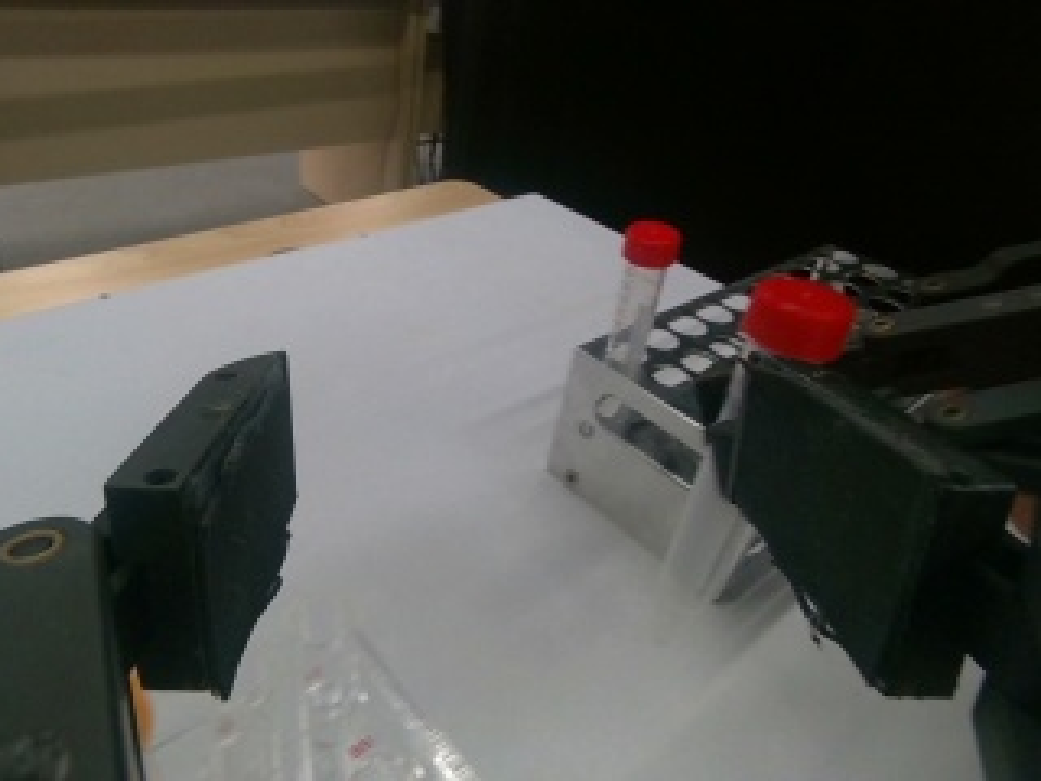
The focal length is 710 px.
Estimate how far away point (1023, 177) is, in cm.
81.4
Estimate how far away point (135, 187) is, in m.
2.31
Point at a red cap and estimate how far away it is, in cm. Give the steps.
Pixel: (798, 317)
Edge pixels: (752, 303), (848, 335)
Size in the image = √((848 - 752)² + (335 - 303)²) = 101 px
Actual size ≈ 2.1 cm
Depth = focal length × actual size / size in the image = 710 × 2.1 / 101 = 14.8 cm
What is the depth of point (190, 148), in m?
1.59
